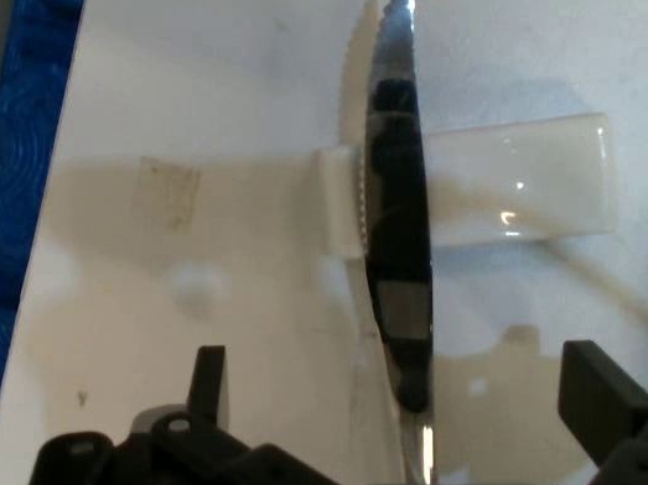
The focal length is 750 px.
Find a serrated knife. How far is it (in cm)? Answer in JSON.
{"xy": [398, 186], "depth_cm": 18.7}
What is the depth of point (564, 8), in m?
0.207
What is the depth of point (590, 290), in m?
0.211
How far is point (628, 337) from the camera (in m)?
0.211
